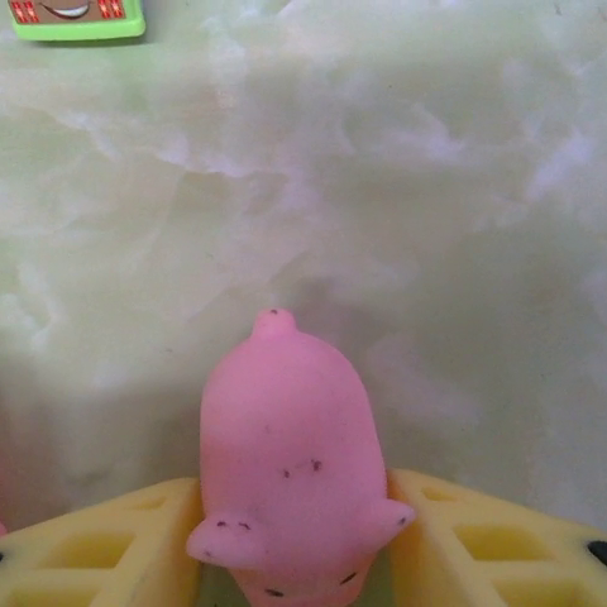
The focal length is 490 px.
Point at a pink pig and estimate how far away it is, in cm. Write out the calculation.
Pixel: (287, 468)
Opposite edges: (201, 400), (380, 550)
Size in the image = √((380 − 201)² + (550 − 400)²) = 234 px
Actual size ≈ 3.8 cm
Distance from the camera = focal length × actual size ÷ size in the image = 490 × 3.8 ÷ 234 = 8.0 cm
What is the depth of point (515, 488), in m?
0.098
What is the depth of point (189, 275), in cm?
10.7
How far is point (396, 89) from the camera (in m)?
0.120
